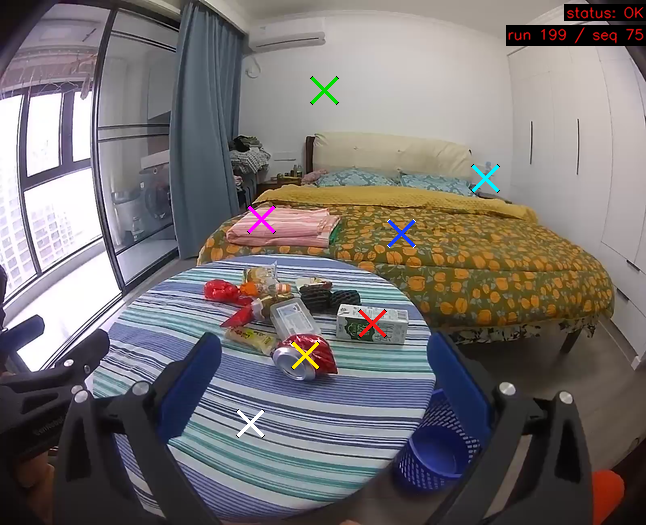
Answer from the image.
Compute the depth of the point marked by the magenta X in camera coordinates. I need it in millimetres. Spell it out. Eight hundred sixty-one millimetres.
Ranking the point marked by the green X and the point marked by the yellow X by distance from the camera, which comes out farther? The point marked by the green X.
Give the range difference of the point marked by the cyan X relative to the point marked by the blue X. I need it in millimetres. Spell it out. One thousand three hundred thirty-six millimetres.
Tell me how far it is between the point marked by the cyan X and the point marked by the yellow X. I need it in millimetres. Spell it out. Two thousand nine hundred two millimetres.
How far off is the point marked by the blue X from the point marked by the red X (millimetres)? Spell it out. Five hundred ninety-five millimetres.
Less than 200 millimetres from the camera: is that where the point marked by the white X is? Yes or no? No.
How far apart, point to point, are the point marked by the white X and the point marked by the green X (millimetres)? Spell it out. Two thousand seven hundred ninety-nine millimetres.
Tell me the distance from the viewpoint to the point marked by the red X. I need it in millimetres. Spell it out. Three hundred ninety-four millimetres.
